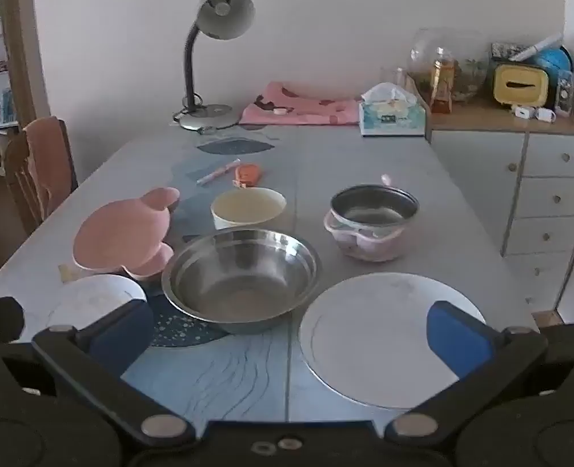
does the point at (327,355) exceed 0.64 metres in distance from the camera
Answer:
Nope.
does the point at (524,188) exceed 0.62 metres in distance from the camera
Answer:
Yep.
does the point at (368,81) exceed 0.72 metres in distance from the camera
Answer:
Yep.
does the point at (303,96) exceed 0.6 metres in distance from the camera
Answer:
Yep.
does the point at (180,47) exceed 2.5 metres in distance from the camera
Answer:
Nope.
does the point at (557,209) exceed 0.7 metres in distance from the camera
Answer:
Yep.
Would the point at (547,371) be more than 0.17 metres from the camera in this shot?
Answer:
Nope.
